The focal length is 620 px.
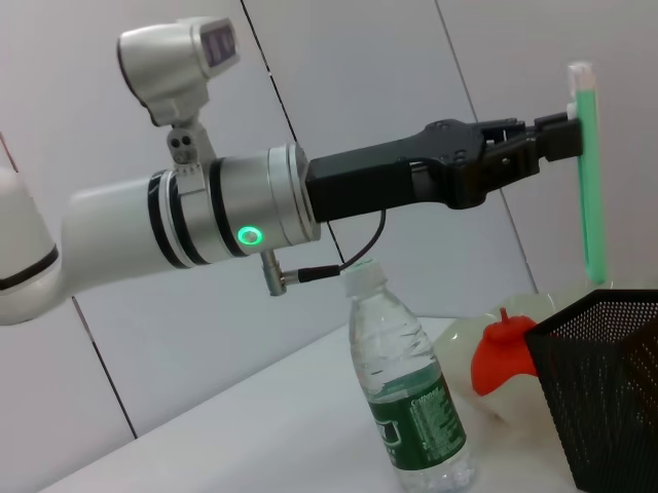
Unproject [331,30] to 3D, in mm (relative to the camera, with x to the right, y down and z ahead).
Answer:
(-6, -290, 833)

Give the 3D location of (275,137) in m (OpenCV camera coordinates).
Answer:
(-0.098, -0.178, 1.003)

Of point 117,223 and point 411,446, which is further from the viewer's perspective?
point 411,446

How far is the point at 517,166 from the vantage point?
14.24 inches

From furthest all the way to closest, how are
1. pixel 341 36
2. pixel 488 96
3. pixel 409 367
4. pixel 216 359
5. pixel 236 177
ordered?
pixel 216 359
pixel 341 36
pixel 488 96
pixel 409 367
pixel 236 177

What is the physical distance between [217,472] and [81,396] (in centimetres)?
31.3

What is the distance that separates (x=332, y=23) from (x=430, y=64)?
0.614 ft

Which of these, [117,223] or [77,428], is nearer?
[117,223]

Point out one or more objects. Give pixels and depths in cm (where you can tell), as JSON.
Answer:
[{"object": "bottle", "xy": [407, 394], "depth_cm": 43.4}, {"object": "fruit plate", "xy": [535, 306], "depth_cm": 62.4}, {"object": "glue", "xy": [588, 174]}, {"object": "orange", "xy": [500, 355], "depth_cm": 52.8}]

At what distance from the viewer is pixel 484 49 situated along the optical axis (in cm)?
63.2

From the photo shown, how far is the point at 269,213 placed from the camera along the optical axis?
372mm

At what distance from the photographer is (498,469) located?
1.506 ft

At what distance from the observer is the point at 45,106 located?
857 mm

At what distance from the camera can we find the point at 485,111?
66.1 centimetres

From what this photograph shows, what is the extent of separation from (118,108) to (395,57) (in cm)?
41.1

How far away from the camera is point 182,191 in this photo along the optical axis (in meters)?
0.374

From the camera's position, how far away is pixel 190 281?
93.3cm

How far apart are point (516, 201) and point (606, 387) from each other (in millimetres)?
357
